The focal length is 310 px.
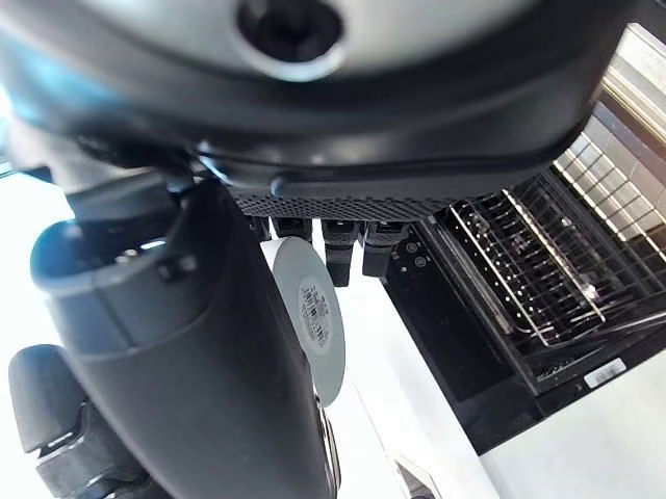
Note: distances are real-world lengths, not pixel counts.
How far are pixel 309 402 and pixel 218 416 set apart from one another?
0.091 feet

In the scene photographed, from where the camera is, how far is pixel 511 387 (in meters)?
0.41

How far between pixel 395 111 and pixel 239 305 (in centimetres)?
4.4

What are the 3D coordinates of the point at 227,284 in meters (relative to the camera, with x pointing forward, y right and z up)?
(0.059, -0.020, -0.005)

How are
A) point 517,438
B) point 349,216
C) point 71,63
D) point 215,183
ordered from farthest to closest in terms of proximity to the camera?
point 517,438
point 349,216
point 215,183
point 71,63

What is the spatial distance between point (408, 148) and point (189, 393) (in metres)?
0.06

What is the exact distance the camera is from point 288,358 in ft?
0.24

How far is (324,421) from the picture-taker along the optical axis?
0.10 metres

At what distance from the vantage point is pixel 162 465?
0.203ft

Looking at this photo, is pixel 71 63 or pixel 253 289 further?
pixel 253 289

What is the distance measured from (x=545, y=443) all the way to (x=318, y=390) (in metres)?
0.39

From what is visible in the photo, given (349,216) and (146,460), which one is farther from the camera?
(349,216)

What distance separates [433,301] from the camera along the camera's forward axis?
17.67 inches

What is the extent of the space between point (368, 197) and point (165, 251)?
0.130 feet

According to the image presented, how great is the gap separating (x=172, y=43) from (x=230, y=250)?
0.110ft

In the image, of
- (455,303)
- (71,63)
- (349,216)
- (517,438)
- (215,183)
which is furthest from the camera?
(455,303)

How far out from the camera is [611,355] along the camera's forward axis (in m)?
0.42

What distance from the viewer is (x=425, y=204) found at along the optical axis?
8.1 centimetres

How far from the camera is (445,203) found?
78 millimetres

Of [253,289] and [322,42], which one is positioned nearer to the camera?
[322,42]

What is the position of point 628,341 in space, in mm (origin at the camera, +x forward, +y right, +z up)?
(431, 410, -113)

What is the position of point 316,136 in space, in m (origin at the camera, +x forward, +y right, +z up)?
(0.049, -0.002, 0.019)

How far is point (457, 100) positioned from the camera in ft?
0.15
